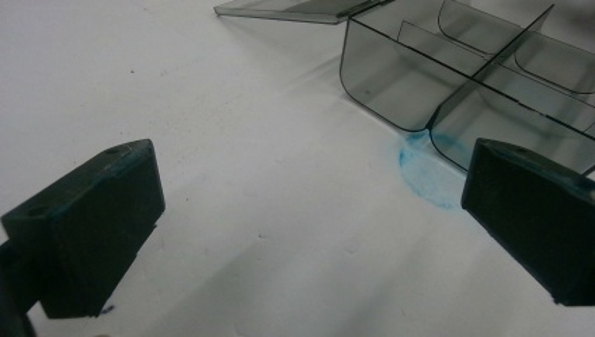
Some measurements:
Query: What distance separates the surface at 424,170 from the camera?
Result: Roughly 15.4 cm from the viewpoint.
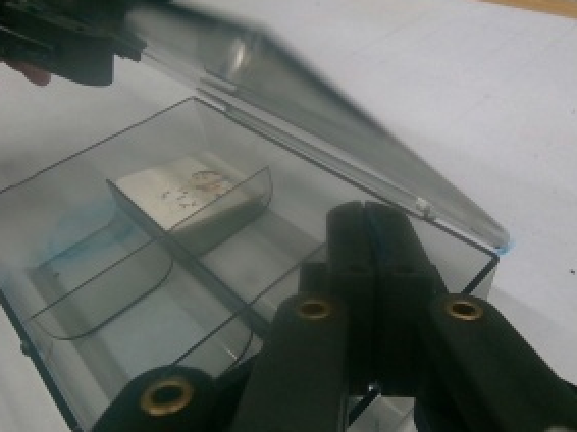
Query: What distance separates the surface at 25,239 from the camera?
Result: Roughly 25.0 cm from the viewpoint.
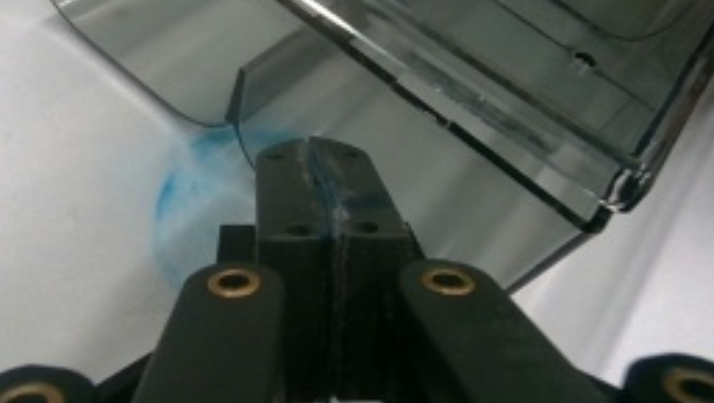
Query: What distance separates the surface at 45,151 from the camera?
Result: Roughly 11.7 cm from the viewpoint.
